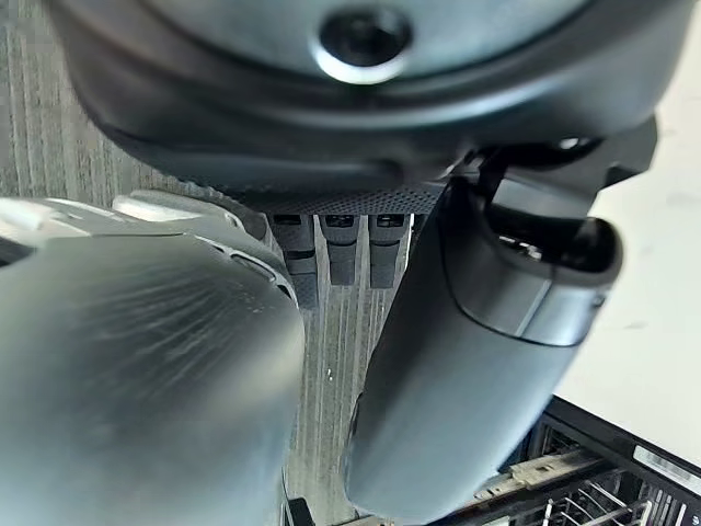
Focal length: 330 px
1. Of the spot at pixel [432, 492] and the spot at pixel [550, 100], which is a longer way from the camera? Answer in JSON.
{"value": "spot at pixel [432, 492]"}
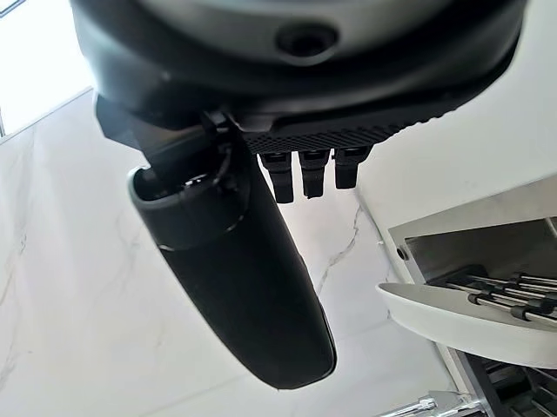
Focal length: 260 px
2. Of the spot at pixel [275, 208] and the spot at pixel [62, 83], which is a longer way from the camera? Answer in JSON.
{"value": "spot at pixel [62, 83]"}
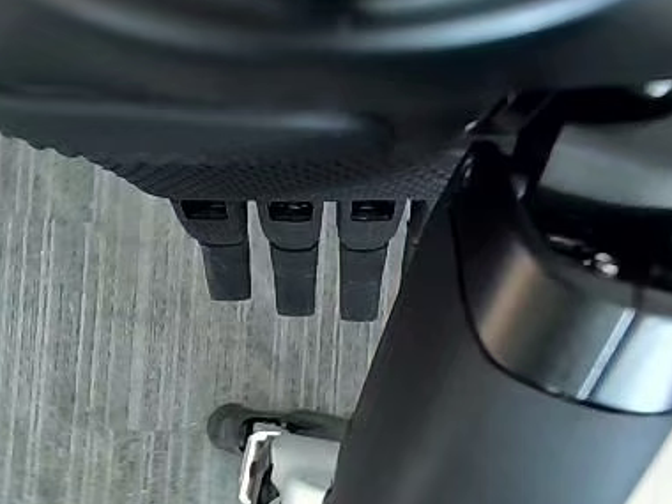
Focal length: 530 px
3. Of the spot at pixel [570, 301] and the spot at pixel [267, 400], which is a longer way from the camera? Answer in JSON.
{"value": "spot at pixel [267, 400]"}
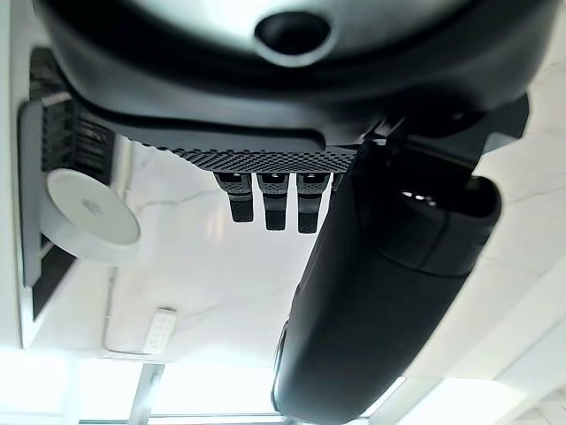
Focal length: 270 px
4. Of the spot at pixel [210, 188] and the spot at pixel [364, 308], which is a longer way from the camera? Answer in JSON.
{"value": "spot at pixel [210, 188]"}
